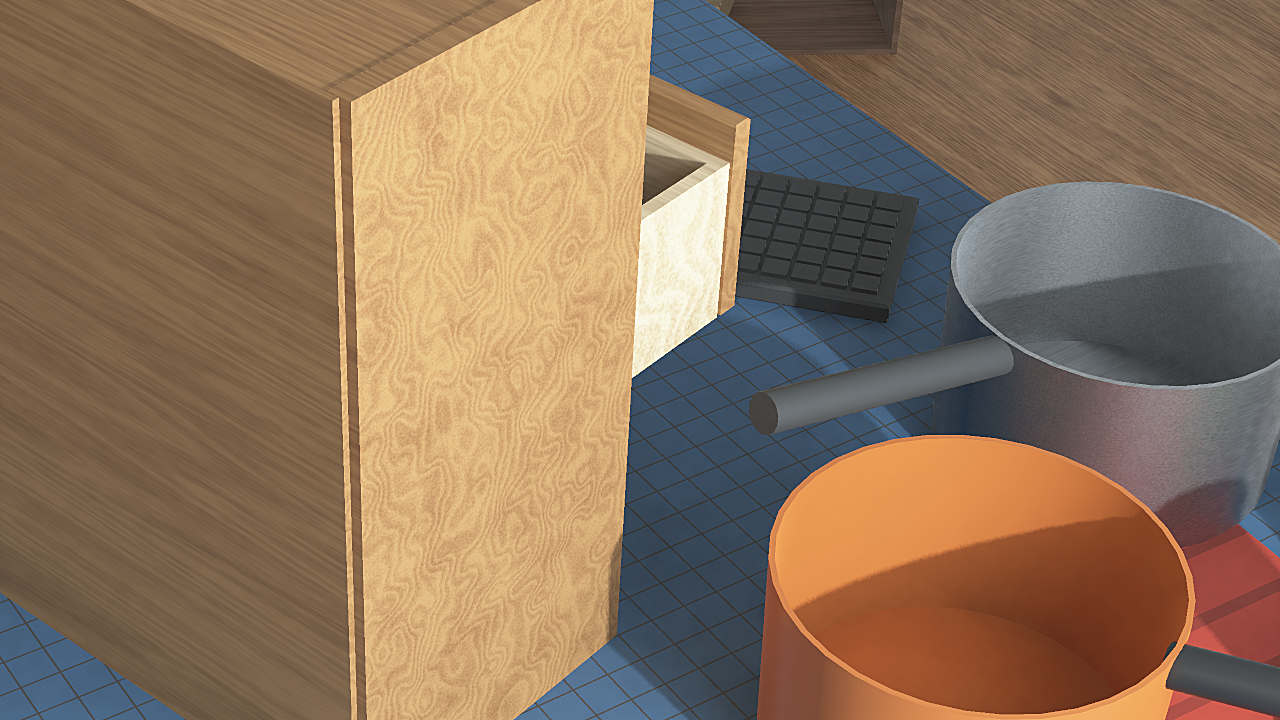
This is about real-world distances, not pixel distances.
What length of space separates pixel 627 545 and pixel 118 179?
16.02 inches

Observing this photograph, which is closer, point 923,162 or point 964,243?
point 964,243

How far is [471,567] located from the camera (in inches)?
43.88

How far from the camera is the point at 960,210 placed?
1604 mm

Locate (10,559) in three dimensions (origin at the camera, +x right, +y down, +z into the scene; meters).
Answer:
(-0.321, 0.102, 1.240)

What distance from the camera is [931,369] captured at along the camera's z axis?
1252mm

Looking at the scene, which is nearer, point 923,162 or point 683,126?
point 683,126

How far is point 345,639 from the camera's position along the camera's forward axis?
1070mm

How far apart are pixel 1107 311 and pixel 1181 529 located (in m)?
0.19

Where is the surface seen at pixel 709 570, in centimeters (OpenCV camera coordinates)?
(3.7, 11.3, 130.5)

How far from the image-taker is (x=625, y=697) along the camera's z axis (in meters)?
1.23

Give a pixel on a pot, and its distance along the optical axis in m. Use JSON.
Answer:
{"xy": [1107, 318], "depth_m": 1.471}

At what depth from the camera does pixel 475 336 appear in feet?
3.40

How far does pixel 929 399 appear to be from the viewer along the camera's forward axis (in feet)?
4.71

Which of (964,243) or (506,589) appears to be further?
(964,243)

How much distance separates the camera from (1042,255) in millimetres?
1441

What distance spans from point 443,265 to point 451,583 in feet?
0.59

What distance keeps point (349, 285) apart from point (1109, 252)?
2.062 ft
